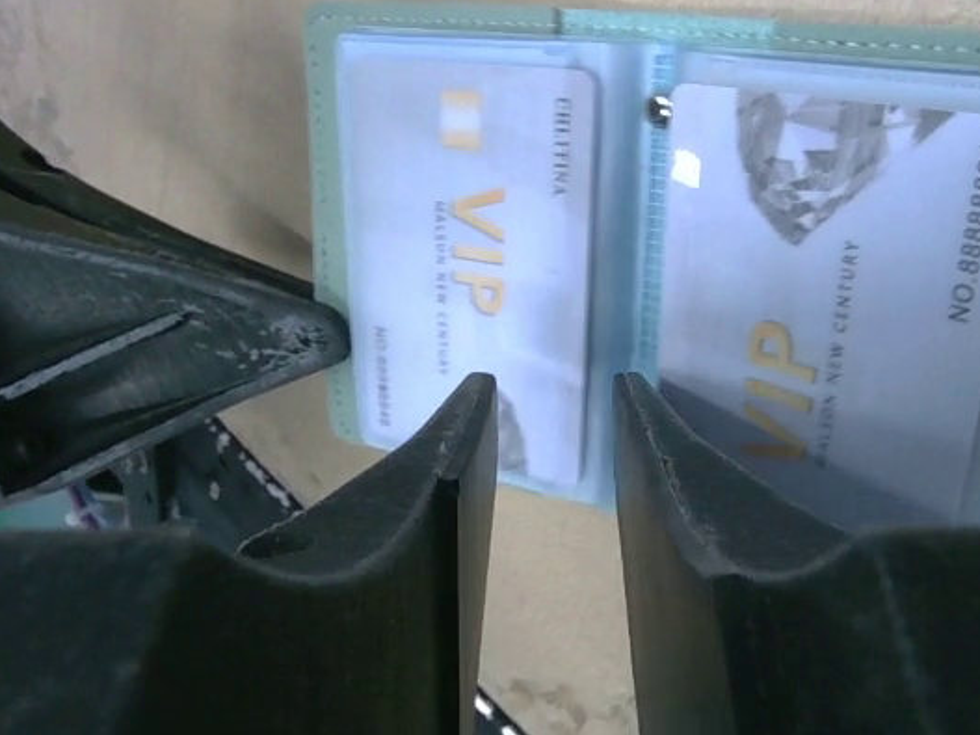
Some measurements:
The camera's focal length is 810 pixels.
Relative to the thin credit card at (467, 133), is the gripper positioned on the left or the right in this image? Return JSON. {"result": "right"}
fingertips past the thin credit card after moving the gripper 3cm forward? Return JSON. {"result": false}
